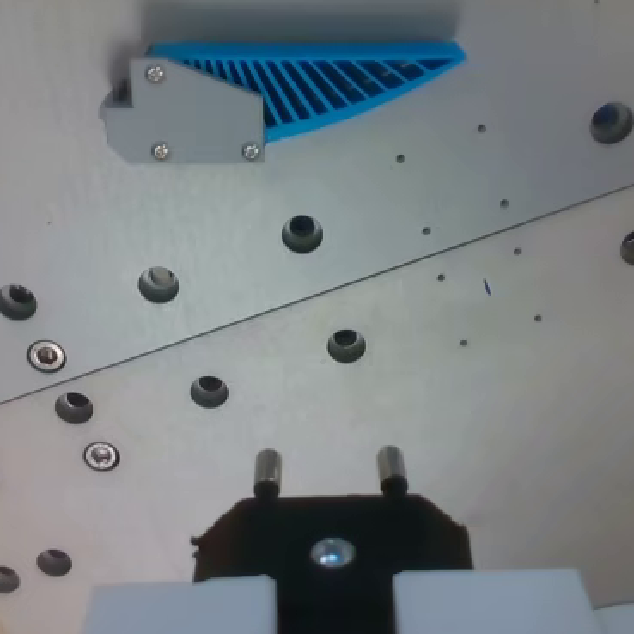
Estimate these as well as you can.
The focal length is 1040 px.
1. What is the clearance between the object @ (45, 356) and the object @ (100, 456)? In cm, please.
4
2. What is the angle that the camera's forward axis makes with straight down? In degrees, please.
27
